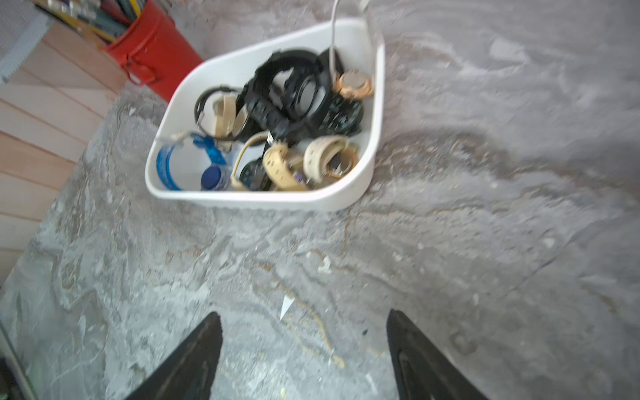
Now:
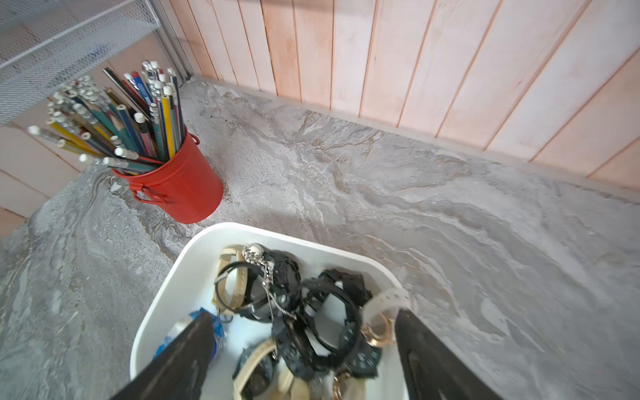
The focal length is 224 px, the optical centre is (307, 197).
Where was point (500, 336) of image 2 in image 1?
[516, 65]
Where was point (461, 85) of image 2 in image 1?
out of view
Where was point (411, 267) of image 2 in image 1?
[403, 50]
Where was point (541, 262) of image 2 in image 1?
out of view
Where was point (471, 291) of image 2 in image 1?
[477, 40]
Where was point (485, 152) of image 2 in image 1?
out of view
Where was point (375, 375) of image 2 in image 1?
[358, 130]
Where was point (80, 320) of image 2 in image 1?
[127, 201]
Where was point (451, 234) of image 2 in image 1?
[450, 1]
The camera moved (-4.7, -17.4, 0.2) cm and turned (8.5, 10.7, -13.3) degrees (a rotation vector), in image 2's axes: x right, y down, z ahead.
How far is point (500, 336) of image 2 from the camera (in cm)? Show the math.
Match in image 1: (516, 65)
Lens distortion: small, but non-square pixels can throw off triangulation
Depth ≈ 24.0 cm
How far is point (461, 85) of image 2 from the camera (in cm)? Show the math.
Match in image 1: out of view, so can't triangulate
Depth ≈ 32.7 cm
